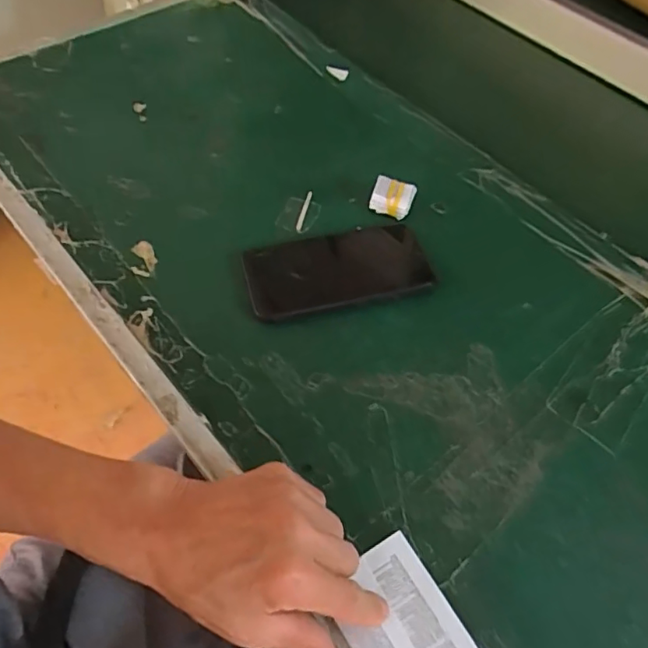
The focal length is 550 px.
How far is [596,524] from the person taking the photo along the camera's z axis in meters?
0.381

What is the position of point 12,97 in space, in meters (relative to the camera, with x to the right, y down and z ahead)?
(-0.332, -0.242, 0.585)

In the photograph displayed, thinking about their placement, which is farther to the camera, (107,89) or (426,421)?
(107,89)

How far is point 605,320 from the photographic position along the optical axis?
0.474m

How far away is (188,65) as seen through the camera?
2.115ft

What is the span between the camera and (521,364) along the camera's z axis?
0.448 meters

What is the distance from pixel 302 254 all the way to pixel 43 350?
0.987 metres

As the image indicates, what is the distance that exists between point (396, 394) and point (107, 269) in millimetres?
268

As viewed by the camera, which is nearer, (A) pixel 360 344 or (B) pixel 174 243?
(A) pixel 360 344

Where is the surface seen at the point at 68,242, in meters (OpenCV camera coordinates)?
(-0.226, -0.072, 0.486)

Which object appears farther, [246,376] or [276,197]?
[276,197]

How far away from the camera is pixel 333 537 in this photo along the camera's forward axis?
1.038 feet

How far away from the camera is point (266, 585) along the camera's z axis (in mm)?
279

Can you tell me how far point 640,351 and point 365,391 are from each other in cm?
23.7

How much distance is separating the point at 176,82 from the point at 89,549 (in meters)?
0.518

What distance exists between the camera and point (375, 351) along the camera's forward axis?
0.442 metres

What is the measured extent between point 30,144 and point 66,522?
1.345 ft

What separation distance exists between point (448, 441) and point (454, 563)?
0.084m

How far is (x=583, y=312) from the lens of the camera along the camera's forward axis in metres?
0.479

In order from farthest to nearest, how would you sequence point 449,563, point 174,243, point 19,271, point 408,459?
point 19,271 → point 174,243 → point 408,459 → point 449,563

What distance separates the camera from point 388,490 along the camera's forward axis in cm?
38.3

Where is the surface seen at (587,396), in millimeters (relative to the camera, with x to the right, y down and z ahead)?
(209, 57, 434)

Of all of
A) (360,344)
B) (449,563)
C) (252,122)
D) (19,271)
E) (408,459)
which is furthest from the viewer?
(19,271)
